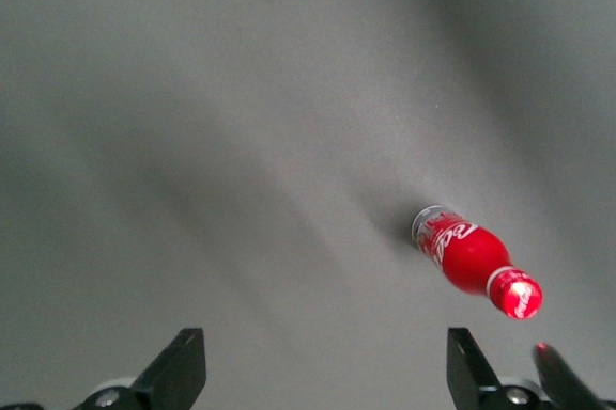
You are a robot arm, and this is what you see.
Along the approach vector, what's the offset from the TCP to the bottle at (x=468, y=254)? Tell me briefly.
About 0.136 metres, forward only.
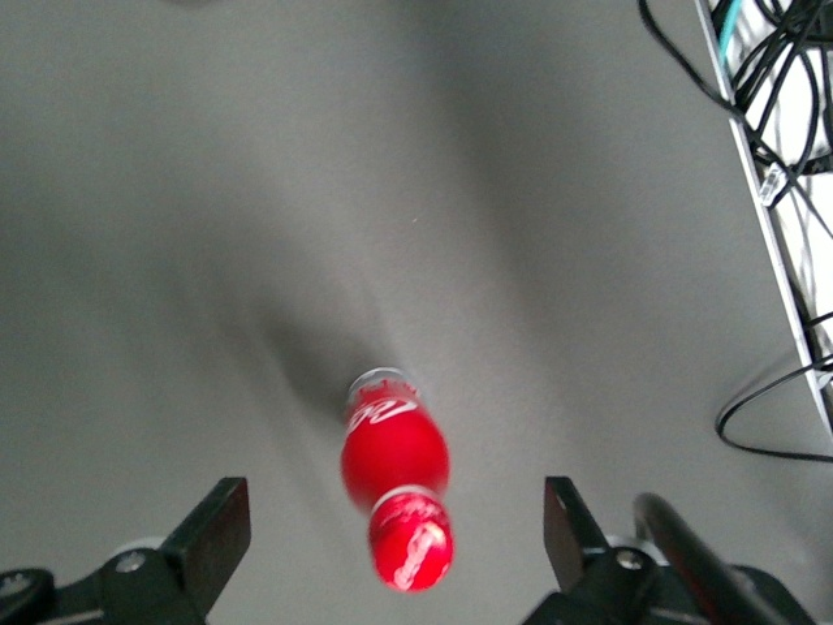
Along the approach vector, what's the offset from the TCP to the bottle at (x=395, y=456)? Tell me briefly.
About 0.041 metres, forward only.
